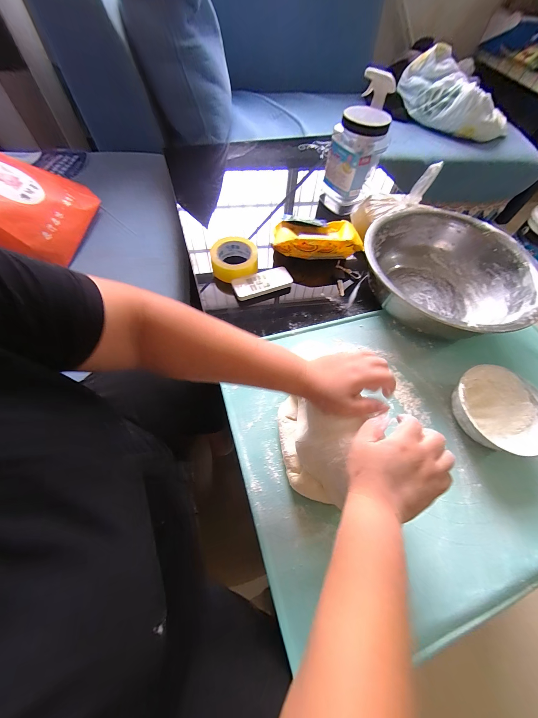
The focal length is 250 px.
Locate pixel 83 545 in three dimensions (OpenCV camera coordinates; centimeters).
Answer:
(-12.7, 12.8, 17.4)

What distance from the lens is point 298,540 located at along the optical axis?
1.145 feet

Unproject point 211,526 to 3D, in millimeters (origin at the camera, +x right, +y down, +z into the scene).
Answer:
(-175, 514, 775)

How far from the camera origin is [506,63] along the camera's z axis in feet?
4.647

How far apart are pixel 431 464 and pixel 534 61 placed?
2243mm

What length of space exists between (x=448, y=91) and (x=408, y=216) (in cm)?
112.9

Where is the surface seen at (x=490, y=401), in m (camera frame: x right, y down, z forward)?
(0.390, 0.075, 0.446)

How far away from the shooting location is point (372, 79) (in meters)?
0.666

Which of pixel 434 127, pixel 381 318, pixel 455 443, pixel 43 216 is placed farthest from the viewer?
pixel 434 127

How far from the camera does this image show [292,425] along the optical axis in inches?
15.68

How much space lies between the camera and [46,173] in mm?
696

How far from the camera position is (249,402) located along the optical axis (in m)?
0.442

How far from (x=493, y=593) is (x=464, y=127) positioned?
1.691 meters

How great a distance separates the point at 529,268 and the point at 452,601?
0.590 meters

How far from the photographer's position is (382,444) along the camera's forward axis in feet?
0.869

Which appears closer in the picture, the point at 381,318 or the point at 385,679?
the point at 385,679

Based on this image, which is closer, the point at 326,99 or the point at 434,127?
the point at 434,127

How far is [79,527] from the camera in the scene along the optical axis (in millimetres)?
177

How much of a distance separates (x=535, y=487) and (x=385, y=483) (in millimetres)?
353

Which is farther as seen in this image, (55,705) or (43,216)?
(43,216)

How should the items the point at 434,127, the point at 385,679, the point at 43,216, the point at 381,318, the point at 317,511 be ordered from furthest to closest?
the point at 434,127
the point at 43,216
the point at 381,318
the point at 317,511
the point at 385,679

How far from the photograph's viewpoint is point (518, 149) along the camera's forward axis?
1.142 metres

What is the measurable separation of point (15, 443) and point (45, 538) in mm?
64
